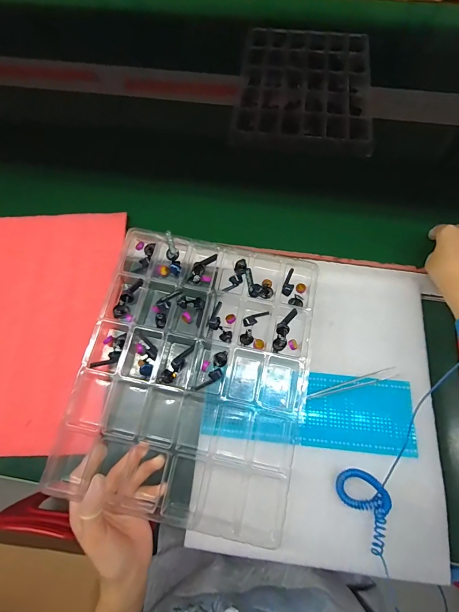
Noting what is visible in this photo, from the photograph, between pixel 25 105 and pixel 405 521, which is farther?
pixel 25 105

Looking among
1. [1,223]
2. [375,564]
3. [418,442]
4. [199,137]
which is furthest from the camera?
[199,137]

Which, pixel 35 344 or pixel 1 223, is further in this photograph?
pixel 1 223

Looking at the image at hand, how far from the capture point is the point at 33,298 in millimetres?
450

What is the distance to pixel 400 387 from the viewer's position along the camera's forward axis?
1.280ft

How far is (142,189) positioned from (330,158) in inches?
22.18

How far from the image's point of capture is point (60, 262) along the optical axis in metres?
0.480

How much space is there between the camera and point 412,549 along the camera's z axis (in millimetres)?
332

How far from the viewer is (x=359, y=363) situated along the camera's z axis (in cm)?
41.6

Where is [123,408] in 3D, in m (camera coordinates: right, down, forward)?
(-0.114, 0.111, 0.351)

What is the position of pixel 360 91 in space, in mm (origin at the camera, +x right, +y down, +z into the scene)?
(236, -385, 586)

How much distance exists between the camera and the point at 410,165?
0.606 metres

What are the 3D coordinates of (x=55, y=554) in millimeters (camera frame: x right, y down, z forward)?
(-313, 449, 588)

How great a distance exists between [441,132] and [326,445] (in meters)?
0.582

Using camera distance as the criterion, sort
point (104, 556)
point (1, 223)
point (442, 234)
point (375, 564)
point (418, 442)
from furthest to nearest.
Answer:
point (1, 223)
point (442, 234)
point (418, 442)
point (375, 564)
point (104, 556)

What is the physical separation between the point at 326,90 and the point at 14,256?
58.6 cm

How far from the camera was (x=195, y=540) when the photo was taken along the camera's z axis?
343mm

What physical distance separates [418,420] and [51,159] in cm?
93.8

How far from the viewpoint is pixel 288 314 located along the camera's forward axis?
0.365 metres

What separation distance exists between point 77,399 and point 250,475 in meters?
0.198

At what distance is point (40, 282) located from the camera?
0.461 m

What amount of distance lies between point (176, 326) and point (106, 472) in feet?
0.550

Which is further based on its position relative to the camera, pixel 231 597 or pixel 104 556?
pixel 231 597
